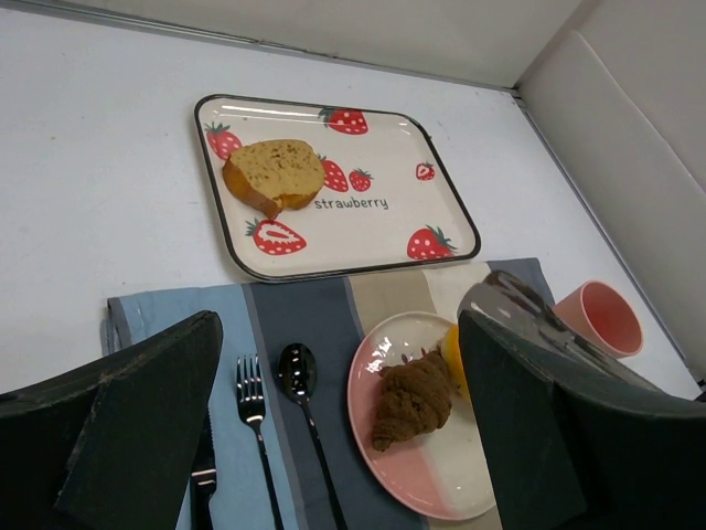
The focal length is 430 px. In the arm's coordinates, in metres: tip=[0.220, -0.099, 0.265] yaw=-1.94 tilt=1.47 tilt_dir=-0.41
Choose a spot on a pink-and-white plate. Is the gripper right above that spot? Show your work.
Pink-and-white plate: pixel (435, 472)
Where the gripper would land: (220, 451)
Offset right in the picture ≈ 0.203 m
Offset up in the picture ≈ -0.005 m
Picture right, in the arm's axes = (cos(yaw), sin(yaw)) = (cos(-1.94), sin(-1.94)) = (-0.361, -0.933)
Picture up, in the arm's axes = (-sin(yaw), cos(yaw)) = (0.933, -0.361)
Move = offset right · picture right + offset up · picture up = 0.203 · (-0.361, -0.933) + (-0.005) · (0.933, -0.361) = (-0.078, -0.188) m
New position = tip + move = (0.220, -0.099) + (-0.078, -0.188) = (0.142, -0.287) m
Length of the move = √((-0.078)² + (-0.188)²) = 0.204 m
Lined up (within 0.02 m)? 0.204 ≥ 0.02, so no
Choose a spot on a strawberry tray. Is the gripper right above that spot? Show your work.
Strawberry tray: pixel (388, 210)
Where the gripper would land: (220, 451)
Offset right in the picture ≈ 0.169 m
Offset up in the picture ≈ 0.313 m
Picture right, in the arm's axes = (cos(yaw), sin(yaw)) = (cos(-1.94), sin(-1.94)) = (-0.361, -0.933)
Picture up, in the arm's axes = (-sin(yaw), cos(yaw)) = (0.933, -0.361)
Move = offset right · picture right + offset up · picture up = 0.169 · (-0.361, -0.933) + 0.313 · (0.933, -0.361) = (0.231, -0.271) m
New position = tip + move = (0.220, -0.099) + (0.231, -0.271) = (0.451, -0.370) m
Length of the move = √(0.231² + (-0.271)²) = 0.356 m
Lined up (within 0.02 m)? 0.356 ≥ 0.02, so no
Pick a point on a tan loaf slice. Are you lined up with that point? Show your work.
Tan loaf slice: pixel (276, 176)
Where the gripper would land: (220, 451)
Offset right in the picture ≈ 0.011 m
Offset up in the picture ≈ 0.291 m
Picture right, in the arm's axes = (cos(yaw), sin(yaw)) = (cos(-1.94), sin(-1.94)) = (-0.361, -0.933)
Picture up, in the arm's axes = (-sin(yaw), cos(yaw)) = (0.933, -0.361)
Move = offset right · picture right + offset up · picture up = 0.011 · (-0.361, -0.933) + 0.291 · (0.933, -0.361) = (0.268, -0.115) m
New position = tip + move = (0.220, -0.099) + (0.268, -0.115) = (0.488, -0.214) m
Length of the move = √(0.268² + (-0.115)²) = 0.292 m
Lined up (within 0.02 m)? 0.292 ≥ 0.02, so no
